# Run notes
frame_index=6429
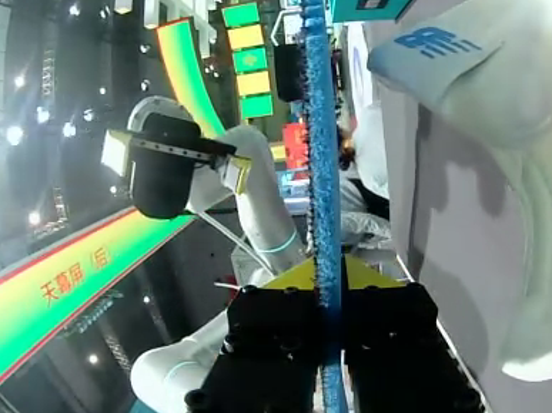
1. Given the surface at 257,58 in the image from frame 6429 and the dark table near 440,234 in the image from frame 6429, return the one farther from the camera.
the surface at 257,58 in the image from frame 6429
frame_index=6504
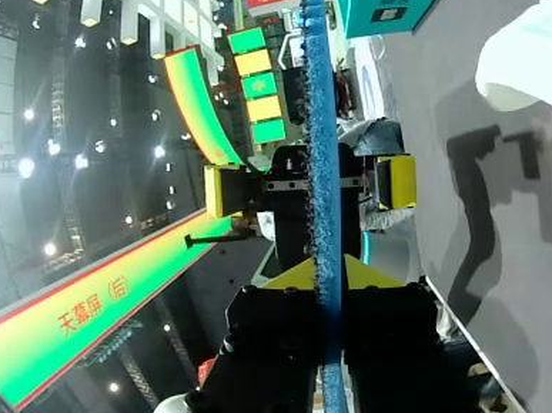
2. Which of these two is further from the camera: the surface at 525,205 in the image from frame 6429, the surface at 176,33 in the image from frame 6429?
the surface at 176,33 in the image from frame 6429
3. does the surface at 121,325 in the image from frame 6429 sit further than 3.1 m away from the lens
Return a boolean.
true
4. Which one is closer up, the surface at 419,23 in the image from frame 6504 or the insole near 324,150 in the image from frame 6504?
the insole near 324,150 in the image from frame 6504
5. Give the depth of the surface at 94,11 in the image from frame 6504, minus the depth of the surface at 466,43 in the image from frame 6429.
4.22 m
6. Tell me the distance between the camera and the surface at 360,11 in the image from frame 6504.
0.37 m
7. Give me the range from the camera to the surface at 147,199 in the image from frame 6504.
6.51 m
